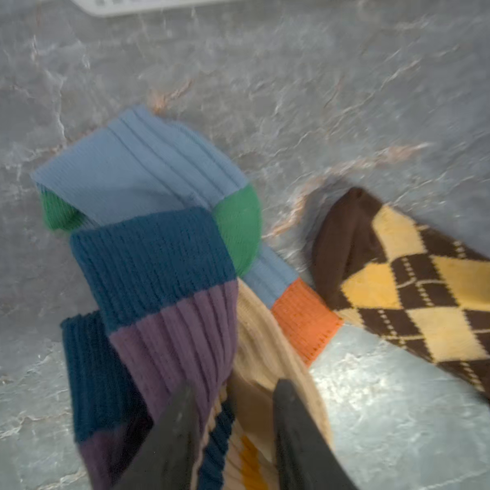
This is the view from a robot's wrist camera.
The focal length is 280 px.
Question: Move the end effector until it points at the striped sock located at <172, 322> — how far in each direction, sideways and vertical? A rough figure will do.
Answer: left: 2 cm, up: 1 cm

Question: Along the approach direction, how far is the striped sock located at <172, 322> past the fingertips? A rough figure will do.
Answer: 2 cm

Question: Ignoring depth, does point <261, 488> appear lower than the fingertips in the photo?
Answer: yes

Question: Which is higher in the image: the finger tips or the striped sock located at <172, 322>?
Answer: the striped sock located at <172, 322>

